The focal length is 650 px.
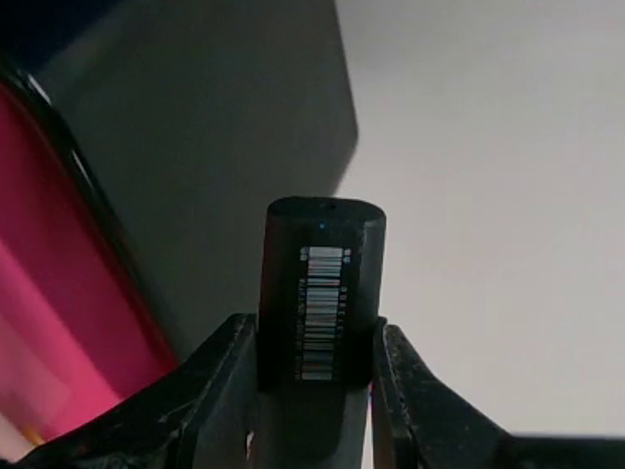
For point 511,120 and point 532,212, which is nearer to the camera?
point 511,120

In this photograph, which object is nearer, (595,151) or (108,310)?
(108,310)

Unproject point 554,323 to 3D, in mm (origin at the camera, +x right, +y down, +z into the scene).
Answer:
(184, 68, 485)

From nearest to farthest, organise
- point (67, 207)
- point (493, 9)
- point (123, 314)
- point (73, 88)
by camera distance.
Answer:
point (73, 88)
point (67, 207)
point (123, 314)
point (493, 9)

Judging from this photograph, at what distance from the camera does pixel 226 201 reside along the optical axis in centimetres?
23.8

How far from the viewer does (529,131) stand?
399 millimetres

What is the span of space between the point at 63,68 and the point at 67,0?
20mm

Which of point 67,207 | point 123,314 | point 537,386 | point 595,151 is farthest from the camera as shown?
point 537,386

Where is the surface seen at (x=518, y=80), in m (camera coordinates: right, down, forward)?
(0.121, -0.091, 0.382)

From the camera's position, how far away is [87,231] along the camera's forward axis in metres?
0.188

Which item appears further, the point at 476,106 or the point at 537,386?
the point at 537,386

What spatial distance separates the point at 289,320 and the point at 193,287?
96 millimetres

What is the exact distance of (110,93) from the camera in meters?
0.176

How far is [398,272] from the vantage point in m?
0.512

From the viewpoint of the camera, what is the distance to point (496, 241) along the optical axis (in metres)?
0.458

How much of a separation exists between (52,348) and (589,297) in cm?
37.0

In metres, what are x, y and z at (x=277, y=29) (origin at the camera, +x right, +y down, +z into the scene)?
(-0.014, -0.083, 0.268)

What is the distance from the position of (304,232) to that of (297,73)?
17.7 centimetres

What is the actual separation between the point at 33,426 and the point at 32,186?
8.8 centimetres

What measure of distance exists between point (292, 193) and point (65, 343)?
0.115 metres

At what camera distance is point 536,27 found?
1.181 ft

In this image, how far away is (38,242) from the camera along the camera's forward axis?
0.690 feet

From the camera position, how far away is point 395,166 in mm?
452
